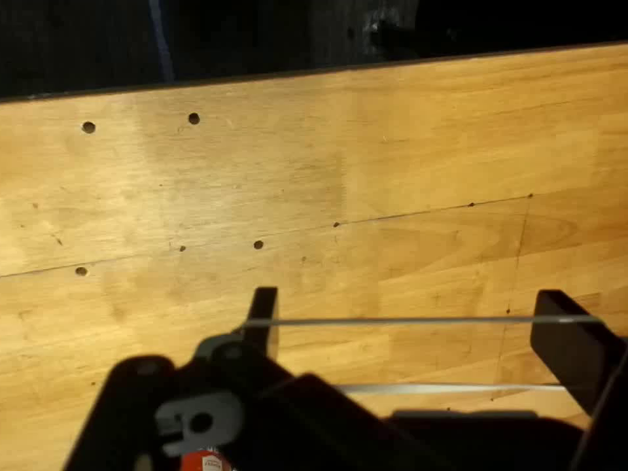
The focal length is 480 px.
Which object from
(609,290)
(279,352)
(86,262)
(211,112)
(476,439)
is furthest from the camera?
(609,290)

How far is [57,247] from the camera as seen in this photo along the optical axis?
0.416 metres

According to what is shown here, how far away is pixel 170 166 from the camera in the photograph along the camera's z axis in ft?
1.323

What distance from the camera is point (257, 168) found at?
421 millimetres

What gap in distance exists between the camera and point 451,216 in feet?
1.612

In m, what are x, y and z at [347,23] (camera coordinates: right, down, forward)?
(0.070, -0.443, 1.004)

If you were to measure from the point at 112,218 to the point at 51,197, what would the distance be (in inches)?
1.90

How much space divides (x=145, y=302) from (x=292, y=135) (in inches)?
8.40

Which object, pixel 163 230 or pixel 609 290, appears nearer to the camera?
pixel 163 230

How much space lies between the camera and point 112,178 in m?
0.398

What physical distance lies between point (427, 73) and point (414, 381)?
1.236 ft

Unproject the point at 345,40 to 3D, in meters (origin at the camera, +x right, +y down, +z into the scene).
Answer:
(0.067, -0.414, 1.020)

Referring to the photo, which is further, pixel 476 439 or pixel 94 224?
pixel 94 224

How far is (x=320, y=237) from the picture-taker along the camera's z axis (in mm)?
469

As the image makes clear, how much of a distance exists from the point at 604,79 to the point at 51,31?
2.992 feet

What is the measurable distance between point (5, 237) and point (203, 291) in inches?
6.76

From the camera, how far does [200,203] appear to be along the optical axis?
0.425 m

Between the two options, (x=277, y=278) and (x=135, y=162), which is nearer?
(x=135, y=162)

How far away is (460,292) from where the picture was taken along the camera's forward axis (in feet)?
1.794

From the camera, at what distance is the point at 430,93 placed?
42.2cm

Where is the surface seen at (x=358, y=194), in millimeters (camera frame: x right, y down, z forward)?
(43, -39, 456)

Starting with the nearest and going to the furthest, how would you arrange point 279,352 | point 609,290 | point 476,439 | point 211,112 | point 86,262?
point 476,439 → point 211,112 → point 86,262 → point 279,352 → point 609,290

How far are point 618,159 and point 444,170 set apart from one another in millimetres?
199
